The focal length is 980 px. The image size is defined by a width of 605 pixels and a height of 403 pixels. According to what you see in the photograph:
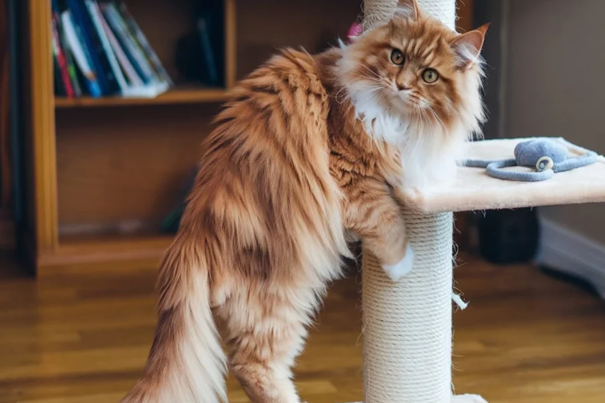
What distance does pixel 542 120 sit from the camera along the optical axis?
3.11m

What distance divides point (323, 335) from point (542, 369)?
58cm

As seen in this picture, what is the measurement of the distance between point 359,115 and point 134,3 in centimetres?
182

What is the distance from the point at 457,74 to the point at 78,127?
77.8 inches

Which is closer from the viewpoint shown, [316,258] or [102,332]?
[316,258]

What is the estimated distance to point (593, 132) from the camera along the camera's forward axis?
2.86m

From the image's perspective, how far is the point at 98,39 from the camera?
3097 mm

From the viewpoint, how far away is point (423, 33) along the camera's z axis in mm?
1687

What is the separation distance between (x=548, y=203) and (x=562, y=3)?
140 cm

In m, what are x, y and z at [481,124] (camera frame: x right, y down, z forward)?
(0.64, -0.27, 3.46)

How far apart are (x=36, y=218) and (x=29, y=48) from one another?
0.53 meters

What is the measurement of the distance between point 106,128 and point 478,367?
5.32 ft

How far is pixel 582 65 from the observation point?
2893 mm

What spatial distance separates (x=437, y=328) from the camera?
191cm

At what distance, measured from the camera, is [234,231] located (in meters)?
1.70

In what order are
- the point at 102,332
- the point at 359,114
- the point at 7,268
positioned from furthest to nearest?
the point at 7,268
the point at 102,332
the point at 359,114

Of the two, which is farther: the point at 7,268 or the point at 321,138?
the point at 7,268

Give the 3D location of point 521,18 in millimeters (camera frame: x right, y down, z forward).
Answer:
(712, -597, 3174)

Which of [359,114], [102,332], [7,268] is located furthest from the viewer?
[7,268]

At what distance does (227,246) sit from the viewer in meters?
1.70

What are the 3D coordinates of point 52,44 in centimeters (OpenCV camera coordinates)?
(-76, -48, 301)

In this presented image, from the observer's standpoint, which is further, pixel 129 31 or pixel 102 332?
pixel 129 31

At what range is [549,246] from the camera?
123 inches
